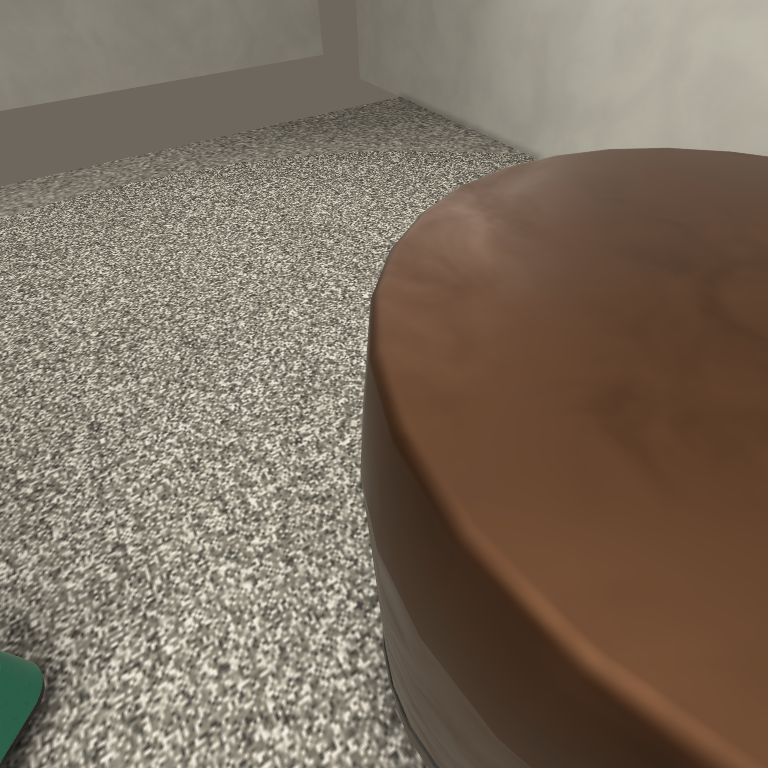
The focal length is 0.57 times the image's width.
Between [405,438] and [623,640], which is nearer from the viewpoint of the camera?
[623,640]

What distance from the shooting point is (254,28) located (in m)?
3.23

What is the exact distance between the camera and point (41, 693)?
710mm

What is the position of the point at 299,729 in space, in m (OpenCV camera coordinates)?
(-0.133, 0.544, 0.706)

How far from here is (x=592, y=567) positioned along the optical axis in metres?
0.13

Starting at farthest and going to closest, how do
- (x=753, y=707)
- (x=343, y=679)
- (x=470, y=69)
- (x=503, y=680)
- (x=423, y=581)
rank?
1. (x=470, y=69)
2. (x=343, y=679)
3. (x=423, y=581)
4. (x=503, y=680)
5. (x=753, y=707)

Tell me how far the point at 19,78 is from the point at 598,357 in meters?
3.93

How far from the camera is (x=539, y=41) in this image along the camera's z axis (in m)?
1.89

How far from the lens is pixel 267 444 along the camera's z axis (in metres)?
1.07

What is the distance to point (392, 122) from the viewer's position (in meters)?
2.52

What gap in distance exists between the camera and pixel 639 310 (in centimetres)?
21.1

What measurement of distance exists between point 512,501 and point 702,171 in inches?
11.92

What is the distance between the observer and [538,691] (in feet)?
0.46

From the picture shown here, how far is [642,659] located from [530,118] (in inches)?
96.01

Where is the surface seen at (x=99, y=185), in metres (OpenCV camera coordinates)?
(-1.298, -0.905, 2.047)

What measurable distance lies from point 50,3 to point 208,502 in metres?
3.38

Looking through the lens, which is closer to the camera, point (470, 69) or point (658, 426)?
point (658, 426)

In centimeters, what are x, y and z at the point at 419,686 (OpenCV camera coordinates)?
(2.4, 20.0, 29.7)

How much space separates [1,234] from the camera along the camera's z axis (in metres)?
1.77

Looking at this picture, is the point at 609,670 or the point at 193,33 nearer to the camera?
the point at 609,670

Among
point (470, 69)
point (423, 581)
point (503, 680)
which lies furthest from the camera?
point (470, 69)

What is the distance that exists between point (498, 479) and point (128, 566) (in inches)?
38.05

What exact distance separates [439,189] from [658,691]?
2063 mm
